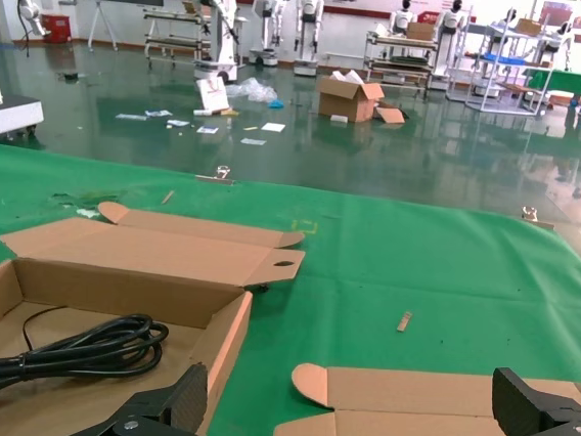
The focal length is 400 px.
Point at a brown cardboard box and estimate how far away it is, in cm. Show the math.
Position in the image: (352, 100)
Edge pixels: (321, 97), (374, 104)
Size in pixels = sqrt((374 - 321)^2 + (104 - 97)^2) = 53 px
Actual size ≈ 57.1 cm
Depth = focal length * actual size / size in pixels = 400 * 57.1 / 53 = 430.9 cm
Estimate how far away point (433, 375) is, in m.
0.38
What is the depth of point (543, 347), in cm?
43.0
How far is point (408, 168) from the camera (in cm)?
318.2
